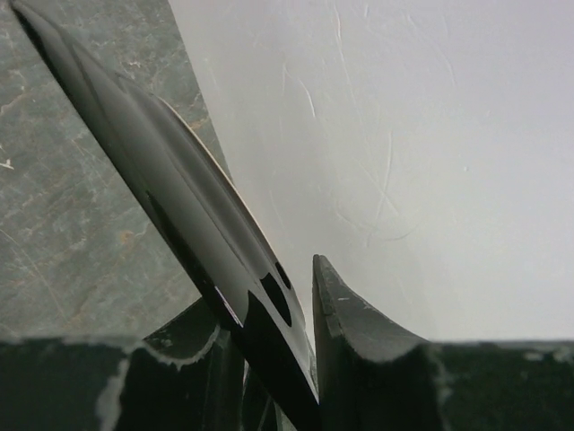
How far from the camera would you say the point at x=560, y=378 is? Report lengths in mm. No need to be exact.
32 mm
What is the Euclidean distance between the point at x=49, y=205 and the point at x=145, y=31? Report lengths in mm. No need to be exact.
313 mm
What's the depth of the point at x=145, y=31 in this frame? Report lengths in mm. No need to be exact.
564 mm
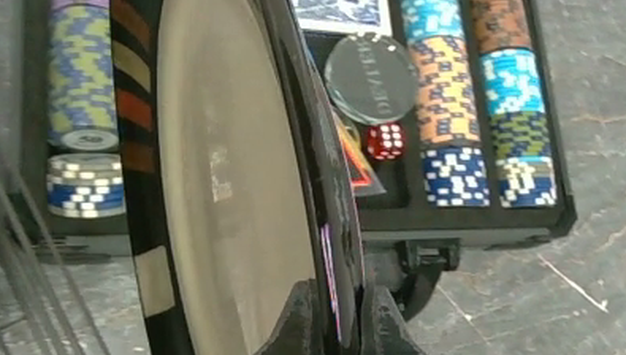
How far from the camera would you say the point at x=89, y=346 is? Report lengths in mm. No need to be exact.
382 mm
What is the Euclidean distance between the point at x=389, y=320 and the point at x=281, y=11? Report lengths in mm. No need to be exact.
55 mm
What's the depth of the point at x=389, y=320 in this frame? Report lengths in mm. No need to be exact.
117 mm
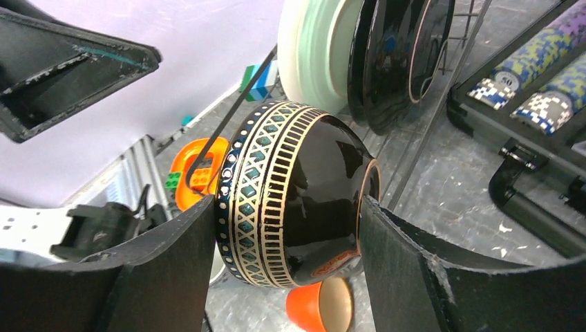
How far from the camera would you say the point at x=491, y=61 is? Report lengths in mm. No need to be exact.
344 mm
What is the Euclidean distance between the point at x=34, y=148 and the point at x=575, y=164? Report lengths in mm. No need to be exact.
821 mm
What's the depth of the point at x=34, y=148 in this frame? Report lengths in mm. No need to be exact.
582 mm
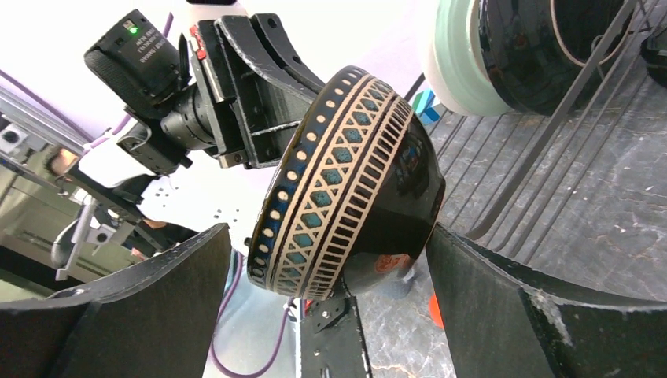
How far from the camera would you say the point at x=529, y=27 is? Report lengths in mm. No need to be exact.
285 mm
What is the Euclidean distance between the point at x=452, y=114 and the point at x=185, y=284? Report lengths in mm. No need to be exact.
564 mm
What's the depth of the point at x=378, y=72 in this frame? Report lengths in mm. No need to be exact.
719 mm
